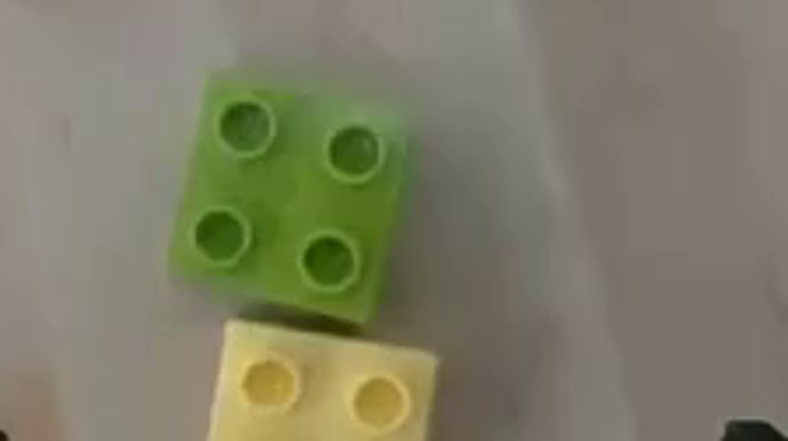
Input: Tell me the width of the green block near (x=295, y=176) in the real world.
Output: ~31 mm
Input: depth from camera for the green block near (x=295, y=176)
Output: ~168 mm
